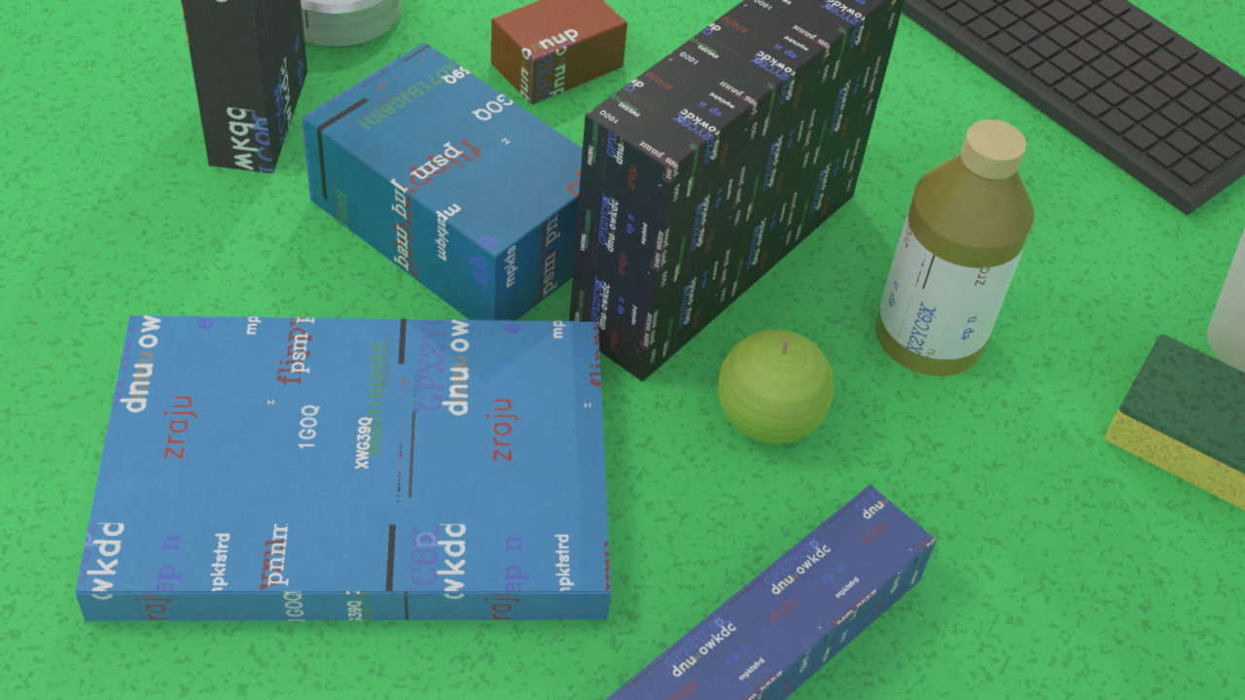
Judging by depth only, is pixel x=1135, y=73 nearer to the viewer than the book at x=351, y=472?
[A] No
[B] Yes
[A]
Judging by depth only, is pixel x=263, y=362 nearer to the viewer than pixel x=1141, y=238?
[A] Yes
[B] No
[A]
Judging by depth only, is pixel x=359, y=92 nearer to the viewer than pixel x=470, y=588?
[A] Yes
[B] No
[B]
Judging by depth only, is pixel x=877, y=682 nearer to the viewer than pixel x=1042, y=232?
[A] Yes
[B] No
[A]
